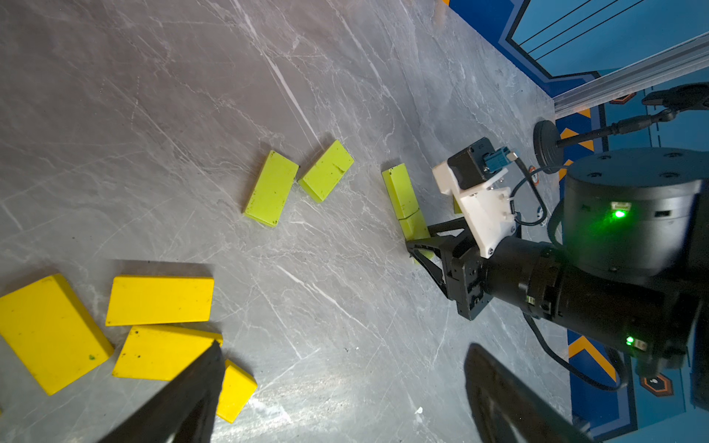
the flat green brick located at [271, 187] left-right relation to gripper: Left.
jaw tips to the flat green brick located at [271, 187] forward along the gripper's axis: 15cm.
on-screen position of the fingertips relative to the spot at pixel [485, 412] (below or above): Above.
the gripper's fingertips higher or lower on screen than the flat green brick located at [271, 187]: Lower.
